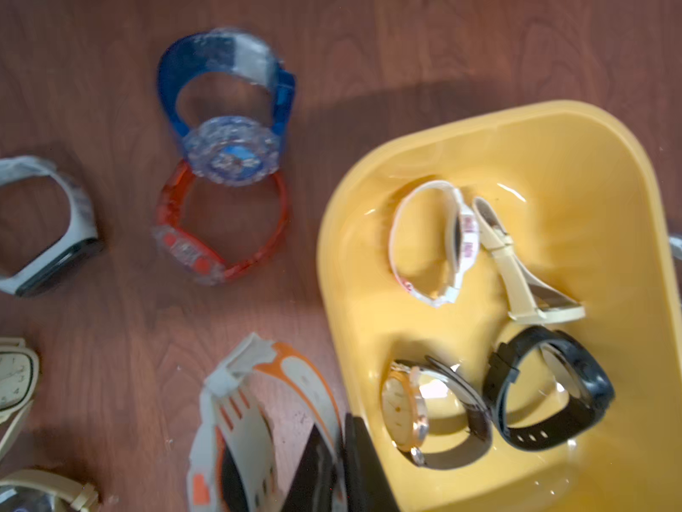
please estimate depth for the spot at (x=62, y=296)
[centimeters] Its depth is about 16.6 centimeters.
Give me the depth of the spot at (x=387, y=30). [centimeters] Depth: 18.4 centimeters.
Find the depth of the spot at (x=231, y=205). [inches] Approximately 6.9 inches.
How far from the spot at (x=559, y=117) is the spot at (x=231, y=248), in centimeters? About 18.3 centimeters apart.
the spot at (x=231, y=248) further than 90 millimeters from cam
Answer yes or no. yes
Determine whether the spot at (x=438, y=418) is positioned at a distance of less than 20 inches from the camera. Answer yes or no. yes
